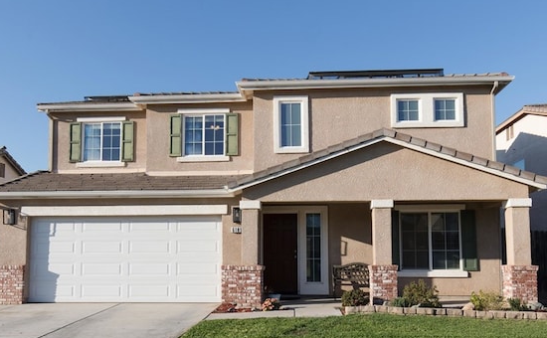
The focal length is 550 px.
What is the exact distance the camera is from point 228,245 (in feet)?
45.7

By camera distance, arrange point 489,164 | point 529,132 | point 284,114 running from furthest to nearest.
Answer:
point 529,132
point 284,114
point 489,164

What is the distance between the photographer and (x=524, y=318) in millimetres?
10778

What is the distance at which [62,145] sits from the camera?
16176 mm

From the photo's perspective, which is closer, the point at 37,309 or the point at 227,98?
the point at 37,309

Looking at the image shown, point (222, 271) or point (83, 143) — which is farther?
point (83, 143)

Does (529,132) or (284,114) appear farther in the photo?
(529,132)

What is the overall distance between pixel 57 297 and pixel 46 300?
0.31 meters

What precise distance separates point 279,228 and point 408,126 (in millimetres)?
4432

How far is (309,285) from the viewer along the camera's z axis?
584 inches

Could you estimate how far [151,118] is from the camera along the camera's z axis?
15.7 meters

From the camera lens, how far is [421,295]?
1172 centimetres

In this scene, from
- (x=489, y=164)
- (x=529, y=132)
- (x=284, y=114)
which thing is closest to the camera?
(x=489, y=164)

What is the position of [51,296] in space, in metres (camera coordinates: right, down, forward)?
(-5.83, 3.35, 14.22)

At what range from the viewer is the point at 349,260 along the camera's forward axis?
47.9 feet

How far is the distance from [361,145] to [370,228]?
305 cm

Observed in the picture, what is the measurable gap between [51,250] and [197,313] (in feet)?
15.9

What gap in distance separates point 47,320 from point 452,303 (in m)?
9.38

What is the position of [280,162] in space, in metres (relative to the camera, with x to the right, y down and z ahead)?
(0.20, -0.17, 14.68)

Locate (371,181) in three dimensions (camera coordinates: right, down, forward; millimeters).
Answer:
(2268, 288, 12766)

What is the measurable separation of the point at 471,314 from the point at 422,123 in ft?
18.3

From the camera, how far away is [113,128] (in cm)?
1619

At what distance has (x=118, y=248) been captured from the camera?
46.8ft
